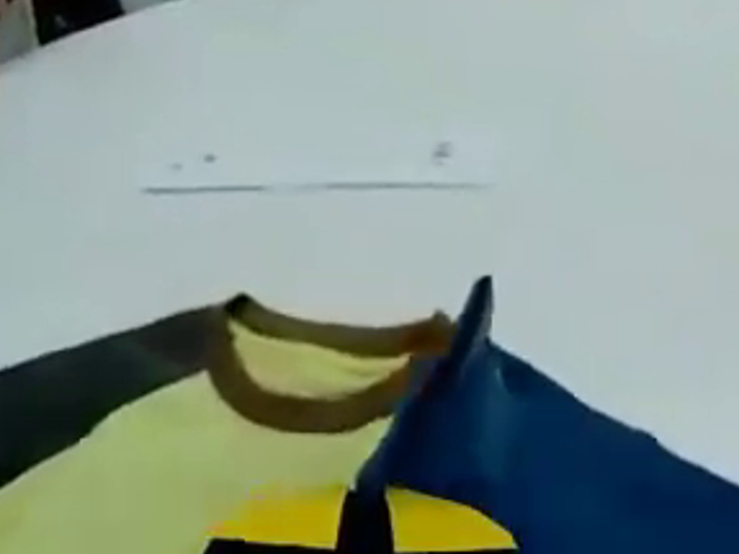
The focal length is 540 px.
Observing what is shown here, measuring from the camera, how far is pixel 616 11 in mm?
468

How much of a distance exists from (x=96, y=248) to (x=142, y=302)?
99 millimetres

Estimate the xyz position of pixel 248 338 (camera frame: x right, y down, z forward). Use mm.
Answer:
(-66, 34, 293)

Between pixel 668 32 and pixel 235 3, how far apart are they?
67.3 centimetres

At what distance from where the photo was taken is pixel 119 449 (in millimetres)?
260

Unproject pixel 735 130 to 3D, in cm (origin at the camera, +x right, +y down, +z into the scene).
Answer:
(25.7, -9.7, 31.1)

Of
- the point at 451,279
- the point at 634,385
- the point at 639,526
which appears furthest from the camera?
the point at 451,279

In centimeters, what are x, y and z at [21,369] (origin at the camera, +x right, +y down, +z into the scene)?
(-24.3, 7.0, 32.5)

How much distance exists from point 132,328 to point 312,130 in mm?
216

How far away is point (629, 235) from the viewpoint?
0.278 m

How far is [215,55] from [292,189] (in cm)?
36.6

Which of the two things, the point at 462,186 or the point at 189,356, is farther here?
the point at 462,186

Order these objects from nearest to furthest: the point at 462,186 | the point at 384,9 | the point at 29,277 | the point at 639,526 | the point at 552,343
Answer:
the point at 639,526 < the point at 552,343 < the point at 462,186 < the point at 29,277 < the point at 384,9

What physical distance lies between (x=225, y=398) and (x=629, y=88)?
36.0 centimetres

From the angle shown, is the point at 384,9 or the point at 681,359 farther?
the point at 384,9

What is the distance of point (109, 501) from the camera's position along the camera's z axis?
0.785 feet

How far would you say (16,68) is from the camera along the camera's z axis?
1.089 metres

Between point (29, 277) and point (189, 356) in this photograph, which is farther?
point (29, 277)

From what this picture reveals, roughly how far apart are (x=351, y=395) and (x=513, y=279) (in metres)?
0.104

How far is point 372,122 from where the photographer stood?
422 mm

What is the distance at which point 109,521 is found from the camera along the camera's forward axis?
0.231m

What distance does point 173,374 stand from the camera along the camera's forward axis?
11.37 inches

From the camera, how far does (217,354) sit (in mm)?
290
